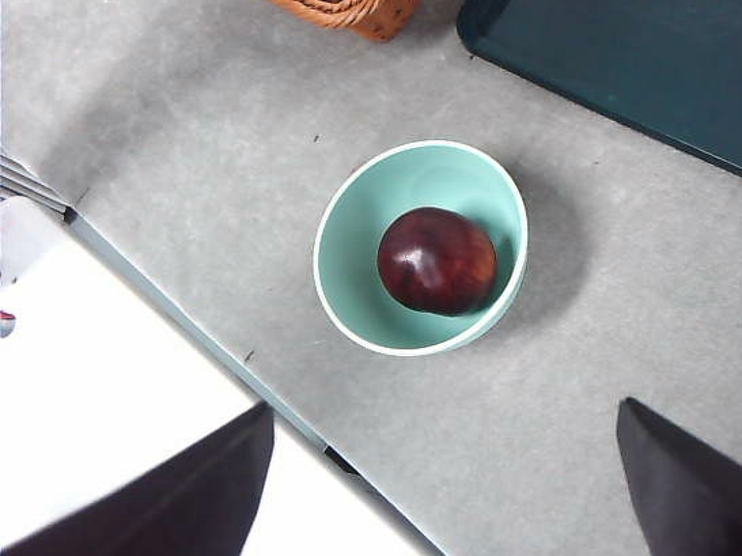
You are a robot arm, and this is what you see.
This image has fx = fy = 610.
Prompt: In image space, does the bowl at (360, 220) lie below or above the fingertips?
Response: above

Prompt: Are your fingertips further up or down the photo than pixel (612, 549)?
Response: up

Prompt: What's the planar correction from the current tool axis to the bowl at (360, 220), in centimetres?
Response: left by 5.0, then down by 2.9

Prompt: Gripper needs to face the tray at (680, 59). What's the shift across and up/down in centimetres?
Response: right by 13.6, then up by 5.8

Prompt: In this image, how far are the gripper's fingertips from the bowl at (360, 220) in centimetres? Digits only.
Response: 24.7

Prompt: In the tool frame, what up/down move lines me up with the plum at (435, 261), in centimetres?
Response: down by 3.6

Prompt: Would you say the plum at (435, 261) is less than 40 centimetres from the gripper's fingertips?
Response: yes

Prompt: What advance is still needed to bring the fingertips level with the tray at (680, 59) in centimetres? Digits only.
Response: 27.6

